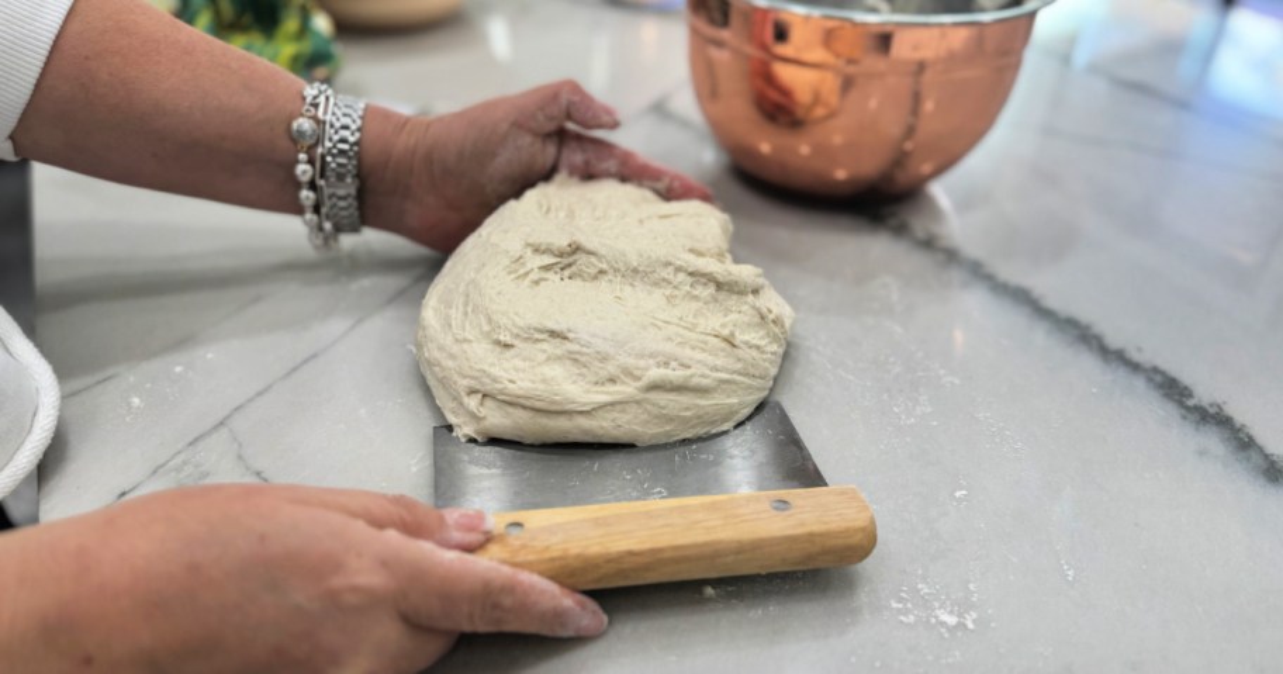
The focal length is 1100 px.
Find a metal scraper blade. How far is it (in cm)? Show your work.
Position in the image: (623, 469)
Edge pixels: (435, 480), (809, 458)
Size in the image = √((809 - 435)² + (480 - 458)²) = 375 px
True size ≈ 13.6 cm
Distance = focal length × true size / size in the image = 1100 × 13.6 / 375 = 39.9 cm
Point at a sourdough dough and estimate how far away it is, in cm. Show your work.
Position in the image: (601, 321)
Edge pixels: (421, 324), (792, 315)
Size in the image = √((792 - 421)² + (324 - 315)²) = 371 px
True size ≈ 14.4 cm
Distance = focal length × true size / size in the image = 1100 × 14.4 / 371 = 42.7 cm
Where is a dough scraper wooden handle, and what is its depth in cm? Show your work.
Position in the image: (688, 538)
Edge pixels: (477, 552), (874, 526)
Size in the image = √((874 - 477)² + (552 - 526)²) = 398 px
True size ≈ 12.8 cm
Distance = focal length × true size / size in the image = 1100 × 12.8 / 398 = 35.4 cm
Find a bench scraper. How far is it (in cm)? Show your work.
Position in the image: (656, 507)
Edge pixels: (436, 498), (871, 515)
Size in the image = √((871 - 436)² + (515 - 498)²) = 435 px
True size ≈ 14.4 cm
Distance = focal length × true size / size in the image = 1100 × 14.4 / 435 = 36.4 cm
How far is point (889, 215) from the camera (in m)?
0.59
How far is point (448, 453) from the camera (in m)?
0.40
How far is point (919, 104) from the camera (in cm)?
51.7
